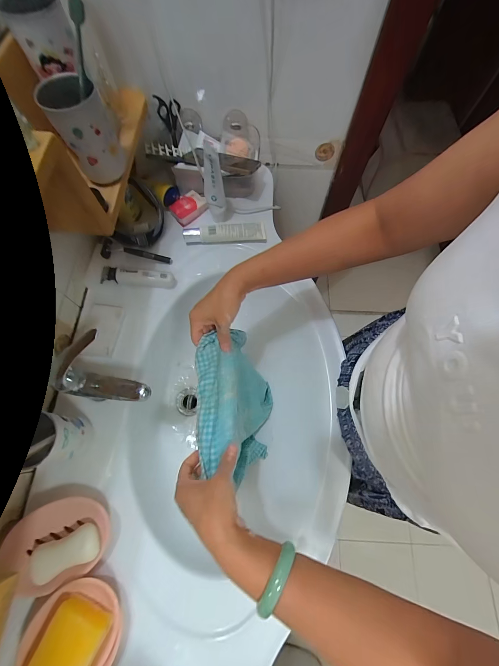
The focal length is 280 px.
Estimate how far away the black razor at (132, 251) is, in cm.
60.0
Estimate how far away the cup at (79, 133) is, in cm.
40.5
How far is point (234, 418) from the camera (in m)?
0.48
